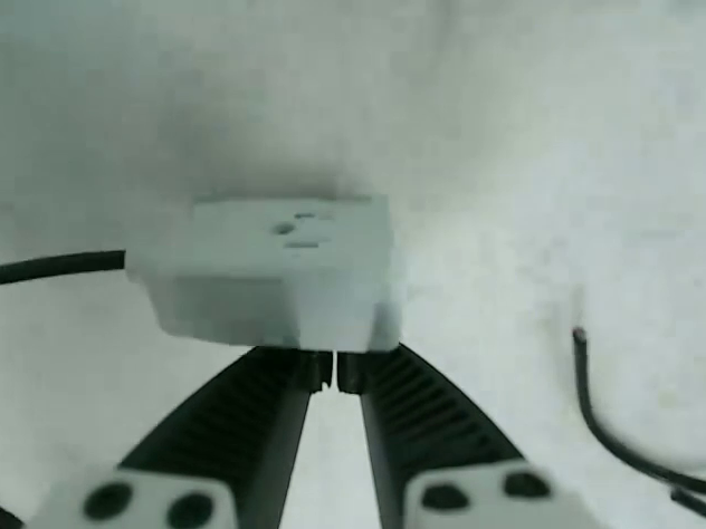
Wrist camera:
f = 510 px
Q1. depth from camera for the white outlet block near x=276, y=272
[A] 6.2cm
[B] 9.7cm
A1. [B]

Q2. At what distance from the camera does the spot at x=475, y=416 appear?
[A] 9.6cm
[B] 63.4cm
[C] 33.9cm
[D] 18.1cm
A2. [A]

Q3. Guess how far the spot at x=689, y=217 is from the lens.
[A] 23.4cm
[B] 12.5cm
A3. [B]

